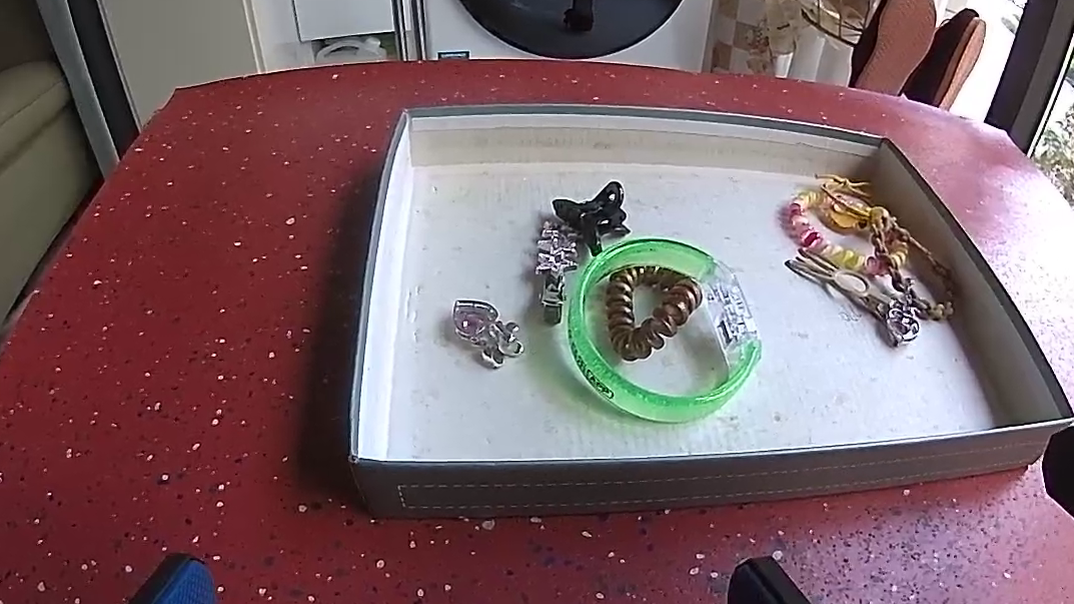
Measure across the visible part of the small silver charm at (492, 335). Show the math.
Physical size ≈ 3.1 cm
Edge pixels: (459, 301), (512, 357)
Size in the image = √((512 − 459)² + (357 − 301)²) = 77 px
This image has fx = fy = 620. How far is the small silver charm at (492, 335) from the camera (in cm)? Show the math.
Distance from the camera = focal length × physical size ÷ size in the image = 620 × 3.1 ÷ 77 = 25.0 cm
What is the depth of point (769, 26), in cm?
88.3
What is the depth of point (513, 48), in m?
1.12
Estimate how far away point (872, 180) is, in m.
0.30
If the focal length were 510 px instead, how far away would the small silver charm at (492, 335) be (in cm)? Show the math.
Distance from the camera = focal length × physical size ÷ size in the image = 510 × 3.1 ÷ 77 = 20.5 cm
